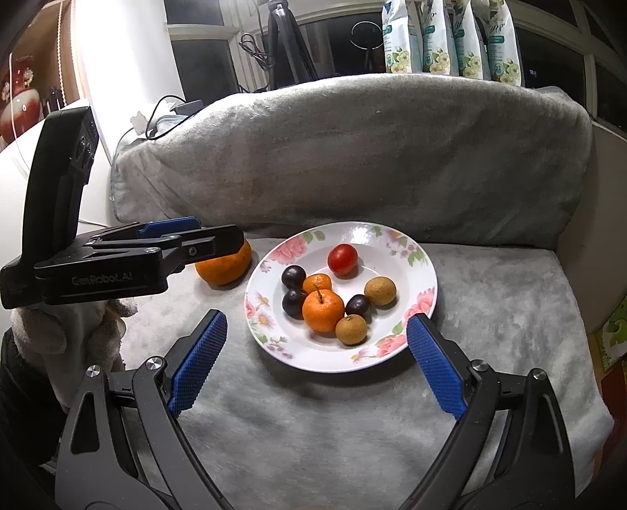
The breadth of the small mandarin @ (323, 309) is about 3 centimeters.
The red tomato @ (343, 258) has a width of 3 centimeters.
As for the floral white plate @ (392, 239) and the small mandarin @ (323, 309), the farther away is the floral white plate.
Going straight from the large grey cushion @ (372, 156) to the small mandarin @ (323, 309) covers 16 centimeters.
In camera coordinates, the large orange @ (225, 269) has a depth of 26 centimeters.
